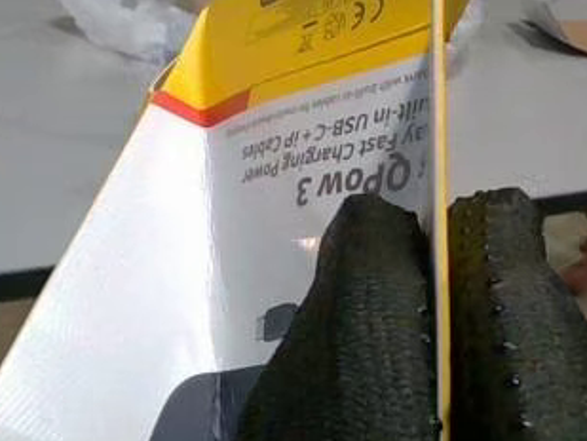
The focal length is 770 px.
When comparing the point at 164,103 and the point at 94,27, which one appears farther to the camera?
the point at 94,27

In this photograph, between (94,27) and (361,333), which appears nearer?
(361,333)

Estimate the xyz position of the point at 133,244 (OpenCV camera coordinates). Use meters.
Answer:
(-0.029, 0.004, 0.144)

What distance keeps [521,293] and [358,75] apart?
6.9 cm

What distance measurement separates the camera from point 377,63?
12.8 cm

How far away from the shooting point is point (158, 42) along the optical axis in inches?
23.58

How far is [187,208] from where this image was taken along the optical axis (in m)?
0.155

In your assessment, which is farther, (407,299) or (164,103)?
(164,103)

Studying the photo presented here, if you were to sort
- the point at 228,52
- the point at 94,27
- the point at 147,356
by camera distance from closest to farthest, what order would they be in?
the point at 147,356
the point at 228,52
the point at 94,27

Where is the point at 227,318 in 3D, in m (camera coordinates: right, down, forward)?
(-0.012, 0.017, 0.139)

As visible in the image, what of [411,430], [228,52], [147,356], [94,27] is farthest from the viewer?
[94,27]

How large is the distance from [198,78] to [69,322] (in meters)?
0.070

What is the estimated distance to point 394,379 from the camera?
6.1 centimetres

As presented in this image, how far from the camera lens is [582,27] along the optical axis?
808 mm

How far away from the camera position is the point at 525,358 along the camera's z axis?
0.063 meters

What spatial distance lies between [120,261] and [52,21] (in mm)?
584

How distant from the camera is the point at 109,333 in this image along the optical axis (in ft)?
0.430

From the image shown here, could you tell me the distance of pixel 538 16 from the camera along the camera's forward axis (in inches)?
31.23

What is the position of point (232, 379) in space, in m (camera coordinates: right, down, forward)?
(-0.010, 0.026, 0.132)

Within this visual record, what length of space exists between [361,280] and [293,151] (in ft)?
0.235

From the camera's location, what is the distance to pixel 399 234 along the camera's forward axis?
82 millimetres

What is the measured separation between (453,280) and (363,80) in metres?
0.060
